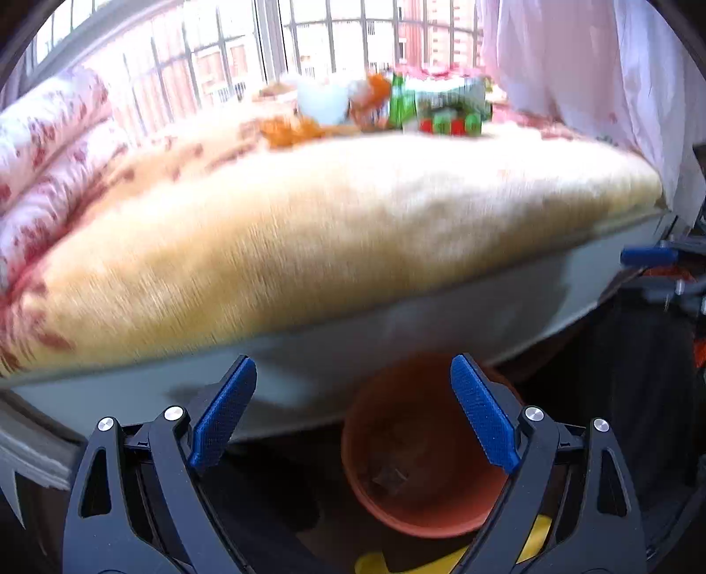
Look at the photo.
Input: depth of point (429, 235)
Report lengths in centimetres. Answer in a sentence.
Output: Point (429, 235) is at a depth of 15.2 cm.
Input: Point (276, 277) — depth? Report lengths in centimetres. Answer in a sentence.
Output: Point (276, 277) is at a depth of 13.8 cm.
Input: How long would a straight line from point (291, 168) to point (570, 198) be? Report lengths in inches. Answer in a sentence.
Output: distance from point (291, 168) to point (570, 198) is roughly 9.0 in
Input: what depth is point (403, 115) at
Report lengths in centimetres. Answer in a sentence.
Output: Point (403, 115) appears at a camera distance of 25.8 cm.
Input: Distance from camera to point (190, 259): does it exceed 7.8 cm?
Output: yes
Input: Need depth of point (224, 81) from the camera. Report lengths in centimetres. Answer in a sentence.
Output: Point (224, 81) has a depth from the camera of 58.0 cm.
